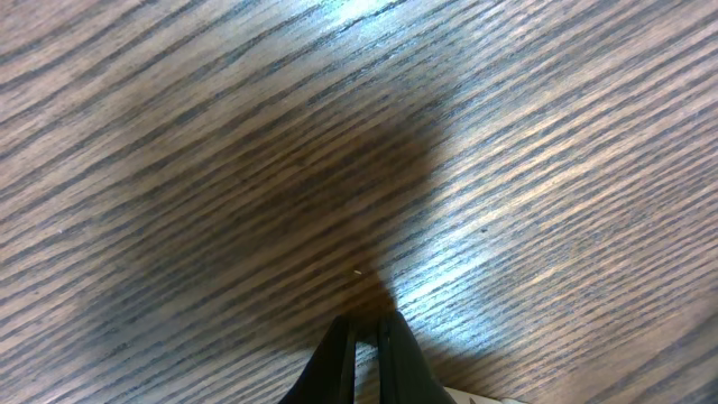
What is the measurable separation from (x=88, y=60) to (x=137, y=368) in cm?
7.5

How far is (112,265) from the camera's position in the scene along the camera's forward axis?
8.5 cm

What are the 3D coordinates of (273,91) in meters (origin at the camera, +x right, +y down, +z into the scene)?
(-0.019, -0.024, 0.077)

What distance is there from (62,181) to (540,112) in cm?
10.8

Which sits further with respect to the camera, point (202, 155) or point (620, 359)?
point (620, 359)

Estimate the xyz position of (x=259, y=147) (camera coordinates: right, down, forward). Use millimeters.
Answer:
(-22, -12, 80)

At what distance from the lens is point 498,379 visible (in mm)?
104

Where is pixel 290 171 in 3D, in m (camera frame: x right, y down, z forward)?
(-0.016, -0.007, 0.082)

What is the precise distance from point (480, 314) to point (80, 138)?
10.4cm

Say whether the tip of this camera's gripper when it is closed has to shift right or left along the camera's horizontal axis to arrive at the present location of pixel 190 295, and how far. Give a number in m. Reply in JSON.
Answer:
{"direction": "left", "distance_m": 0.041}

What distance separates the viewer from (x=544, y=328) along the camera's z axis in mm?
100

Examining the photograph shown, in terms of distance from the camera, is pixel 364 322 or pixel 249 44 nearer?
pixel 249 44

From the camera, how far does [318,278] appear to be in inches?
3.57

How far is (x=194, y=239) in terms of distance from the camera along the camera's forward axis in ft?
0.28

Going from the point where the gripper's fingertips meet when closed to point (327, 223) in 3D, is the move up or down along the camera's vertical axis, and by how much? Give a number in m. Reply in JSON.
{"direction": "up", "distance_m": 0.029}

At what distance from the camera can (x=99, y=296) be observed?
0.09m

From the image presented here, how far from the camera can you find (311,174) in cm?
8.3

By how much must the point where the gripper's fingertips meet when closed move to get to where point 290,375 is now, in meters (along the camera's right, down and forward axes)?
(-0.018, 0.013, 0.003)

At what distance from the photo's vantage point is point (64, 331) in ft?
0.29

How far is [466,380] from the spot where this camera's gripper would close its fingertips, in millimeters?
37

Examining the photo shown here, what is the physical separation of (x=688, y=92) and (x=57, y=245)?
0.15 metres

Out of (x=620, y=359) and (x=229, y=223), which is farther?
(x=620, y=359)

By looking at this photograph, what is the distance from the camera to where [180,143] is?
78mm

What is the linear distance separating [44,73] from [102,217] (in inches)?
1.22

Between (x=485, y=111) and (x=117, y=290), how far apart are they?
96 mm
